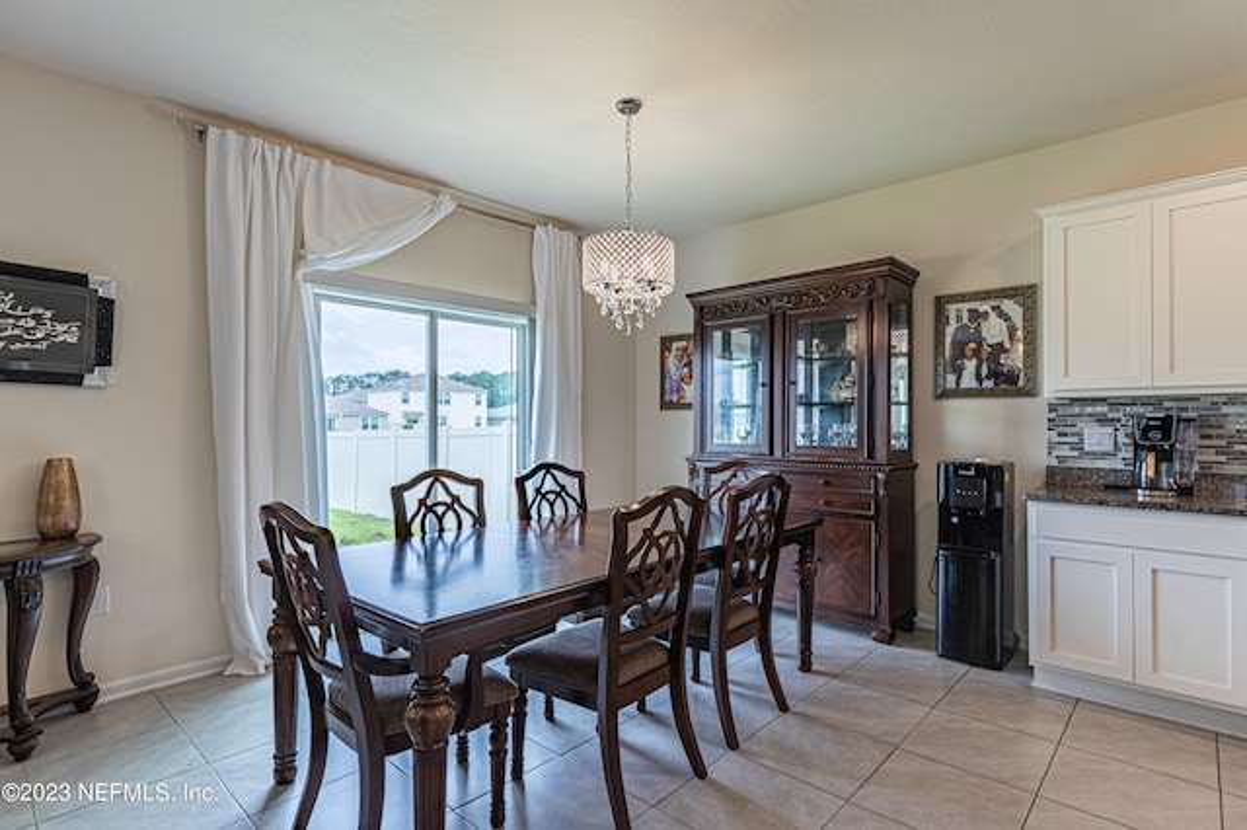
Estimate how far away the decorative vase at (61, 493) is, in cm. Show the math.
Edges: (58, 457), (58, 540)
Physical size ~ 33.4 cm
Apparent size = 540 - 457 = 83 px
Focal length ~ 610 px
Depth = focal length * physical size / apparent size = 610 * 33.4 / 83 = 245.5 cm
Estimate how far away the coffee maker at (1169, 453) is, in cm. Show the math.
Edges: (1164, 412), (1164, 491)
Physical size ~ 36.4 cm
Apparent size = 491 - 412 = 79 px
Depth = focal length * physical size / apparent size = 610 * 36.4 / 79 = 281.1 cm
